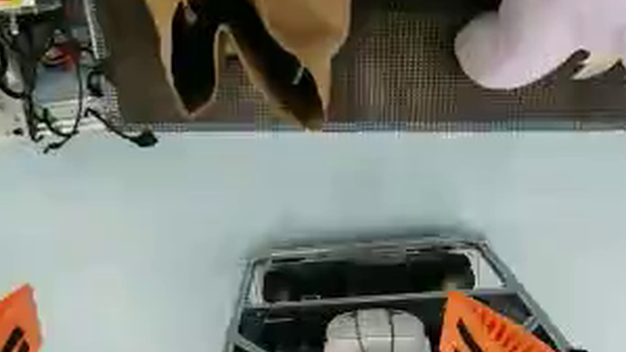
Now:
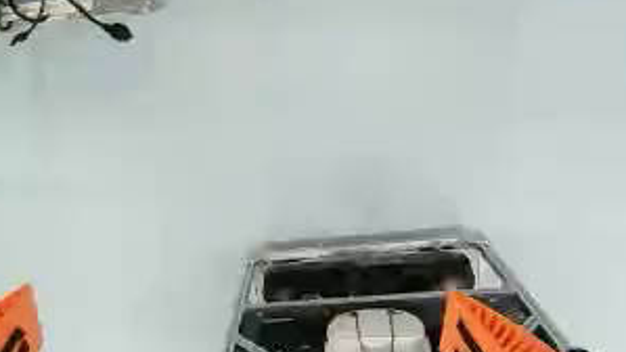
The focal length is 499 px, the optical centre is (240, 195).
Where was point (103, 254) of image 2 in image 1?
[120, 312]
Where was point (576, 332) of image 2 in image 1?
out of view
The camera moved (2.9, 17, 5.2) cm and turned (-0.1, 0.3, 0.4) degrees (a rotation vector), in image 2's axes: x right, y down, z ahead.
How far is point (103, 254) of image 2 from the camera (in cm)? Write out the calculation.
Match in image 1: (120, 312)
Lens distortion: small
Corrected for the turn = (120, 312) rotated by (0.1, -0.3, -0.4) degrees = (118, 312)
Shift in y = 312 − 254 = 58 px
Pixels from centre = 312 − 195 = 117 px
Depth = (focal length × move down − pixels from centre × move ahead) ÷ shift = (499 × 17 − 117 × 5.2) ÷ 58 = (8483 − 608.4) ÷ 58 = 7874.6 ÷ 58 = 135.8 cm
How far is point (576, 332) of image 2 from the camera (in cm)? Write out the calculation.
Match in image 1: out of view, so can't triangulate
Depth by eye ≈ 119.8 cm
